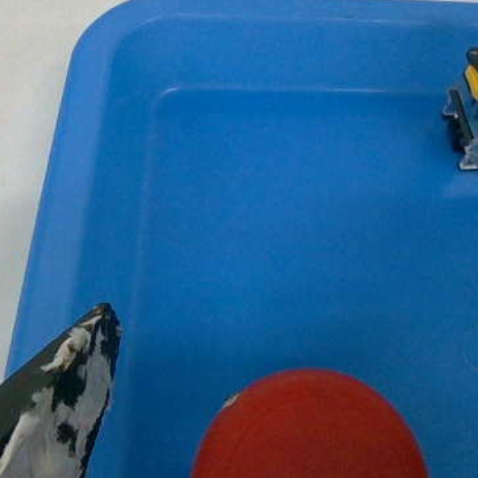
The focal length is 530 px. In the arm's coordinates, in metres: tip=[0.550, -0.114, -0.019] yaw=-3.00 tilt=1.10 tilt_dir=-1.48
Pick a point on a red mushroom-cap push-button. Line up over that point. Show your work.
Red mushroom-cap push-button: at (308, 439)
Where the gripper would land: (305, 389)
Error right in the image ≈ -0.007 m
Error up in the image ≈ -0.023 m
Image right, in the arm's axes = (cos(yaw), sin(yaw)) = (cos(-3.00), sin(-3.00)) = (-0.990, -0.141)
Image up, in the arm's axes = (-sin(yaw), cos(yaw)) = (0.141, -0.990)
Move = error right * image right + error up * image up = -0.007 * (-0.990, -0.141) + (-0.023) * (0.141, -0.990) = (0.004, 0.024) m
Goal = tip + move = (0.550, -0.114) + (0.004, 0.024) = (0.554, -0.090) m
Distance to move = sqrt(0.004^2 + 0.024^2) = 0.024 m
Lined up before the move (within 0.02 m)? 0.024 >= 0.02, so no
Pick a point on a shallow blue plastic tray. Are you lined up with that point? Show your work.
Shallow blue plastic tray: at (260, 200)
Where the gripper would land: (305, 389)
Error right in the image ≈ -0.014 m
Error up in the image ≈ 0.063 m
Image right, in the arm's axes = (cos(yaw), sin(yaw)) = (cos(-3.00), sin(-3.00)) = (-0.990, -0.141)
Image up, in the arm's axes = (-sin(yaw), cos(yaw)) = (0.141, -0.990)
Move = error right * image right + error up * image up = -0.014 * (-0.990, -0.141) + 0.063 * (0.141, -0.990) = (0.023, -0.060) m
Goal = tip + move = (0.550, -0.114) + (0.023, -0.060) = (0.573, -0.174) m
Distance to move = sqrt(0.023^2 + (-0.060)^2) = 0.064 m
Lined up (within 0.02 m)? 0.064 >= 0.02, so no
